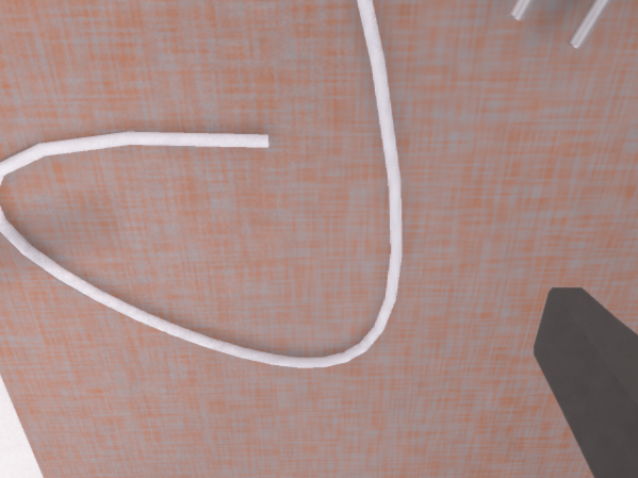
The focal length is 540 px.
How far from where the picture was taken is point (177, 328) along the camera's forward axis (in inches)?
8.02

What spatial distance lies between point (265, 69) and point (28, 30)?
0.221ft

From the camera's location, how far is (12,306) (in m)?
0.20

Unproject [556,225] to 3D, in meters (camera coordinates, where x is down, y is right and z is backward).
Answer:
(-0.005, 0.083, -0.188)

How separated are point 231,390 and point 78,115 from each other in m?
0.12

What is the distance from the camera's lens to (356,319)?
0.21 meters

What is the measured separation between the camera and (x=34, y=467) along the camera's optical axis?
0.25m

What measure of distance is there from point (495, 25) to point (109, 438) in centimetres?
22.4

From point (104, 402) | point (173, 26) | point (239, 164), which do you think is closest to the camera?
point (173, 26)

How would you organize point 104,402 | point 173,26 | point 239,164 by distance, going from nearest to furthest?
point 173,26
point 239,164
point 104,402

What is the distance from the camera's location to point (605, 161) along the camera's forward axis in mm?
176

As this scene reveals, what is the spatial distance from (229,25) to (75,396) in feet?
0.54

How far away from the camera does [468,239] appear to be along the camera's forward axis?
0.624ft

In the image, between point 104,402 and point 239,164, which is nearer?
point 239,164

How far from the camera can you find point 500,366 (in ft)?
0.73

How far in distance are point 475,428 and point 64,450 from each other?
186 millimetres

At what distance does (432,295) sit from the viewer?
20.2 cm

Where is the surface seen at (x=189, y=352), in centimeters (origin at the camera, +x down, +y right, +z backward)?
(4.6, -5.2, -21.4)

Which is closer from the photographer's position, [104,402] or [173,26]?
[173,26]

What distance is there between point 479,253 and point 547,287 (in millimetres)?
32

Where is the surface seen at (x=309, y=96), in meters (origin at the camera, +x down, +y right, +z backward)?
(-0.043, -0.003, -0.163)

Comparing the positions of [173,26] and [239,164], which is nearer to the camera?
[173,26]

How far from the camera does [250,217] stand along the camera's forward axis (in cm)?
18.4
